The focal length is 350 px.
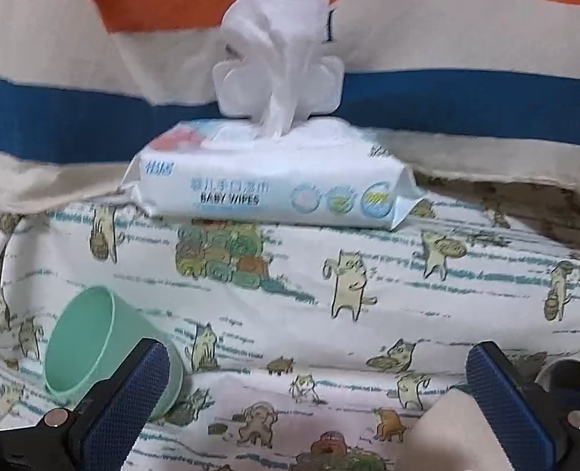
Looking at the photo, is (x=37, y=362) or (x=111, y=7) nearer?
(x=111, y=7)

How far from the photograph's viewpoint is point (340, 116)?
12.08 inches

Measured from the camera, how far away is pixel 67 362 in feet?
0.76

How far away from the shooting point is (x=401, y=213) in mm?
247

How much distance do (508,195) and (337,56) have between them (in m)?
0.28

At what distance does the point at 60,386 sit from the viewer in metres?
0.20

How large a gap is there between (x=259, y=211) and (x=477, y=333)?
19.8cm

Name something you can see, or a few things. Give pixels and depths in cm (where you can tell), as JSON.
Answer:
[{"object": "mint-green cup", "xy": [99, 345]}, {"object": "baby wipes pack", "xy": [277, 178], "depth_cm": 23.1}]

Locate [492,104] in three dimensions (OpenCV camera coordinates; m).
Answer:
(0.178, -0.118, 0.261)

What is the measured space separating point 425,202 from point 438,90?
0.381 feet

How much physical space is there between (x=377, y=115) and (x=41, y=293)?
0.36 metres

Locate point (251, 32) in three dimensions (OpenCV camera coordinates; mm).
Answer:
(-28, -138, 212)

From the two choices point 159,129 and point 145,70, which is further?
point 159,129

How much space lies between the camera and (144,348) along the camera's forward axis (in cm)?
9.9

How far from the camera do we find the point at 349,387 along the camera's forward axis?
295 millimetres

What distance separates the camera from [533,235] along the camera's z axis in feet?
1.01

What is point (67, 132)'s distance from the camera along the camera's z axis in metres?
0.24
